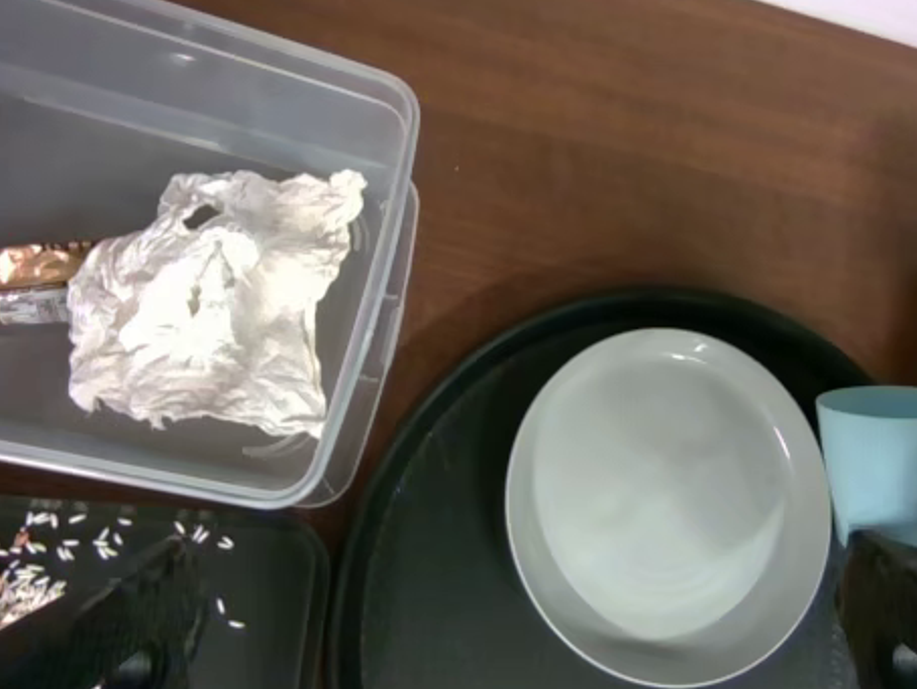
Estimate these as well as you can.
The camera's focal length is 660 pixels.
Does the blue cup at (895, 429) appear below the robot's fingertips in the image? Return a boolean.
False.
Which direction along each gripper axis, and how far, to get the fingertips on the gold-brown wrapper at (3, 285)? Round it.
24 centimeters left, 4 centimeters down, 21 centimeters forward.
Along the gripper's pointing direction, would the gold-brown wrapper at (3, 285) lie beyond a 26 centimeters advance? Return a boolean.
False
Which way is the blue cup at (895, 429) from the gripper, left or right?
Right.
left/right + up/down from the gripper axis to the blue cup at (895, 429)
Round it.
18 centimeters right, 11 centimeters down.
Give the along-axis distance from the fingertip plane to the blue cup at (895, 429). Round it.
20 centimeters.
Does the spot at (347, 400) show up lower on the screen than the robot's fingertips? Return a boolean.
False.
